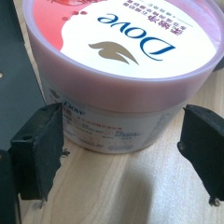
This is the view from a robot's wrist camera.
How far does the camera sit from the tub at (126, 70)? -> The depth is 8.0 cm.
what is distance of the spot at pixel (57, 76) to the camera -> It's roughly 8.8 cm from the lens.
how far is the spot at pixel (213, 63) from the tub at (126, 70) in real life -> Around 3.8 cm, point to point.
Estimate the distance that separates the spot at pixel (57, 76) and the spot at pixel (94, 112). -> 2.3 cm or so.
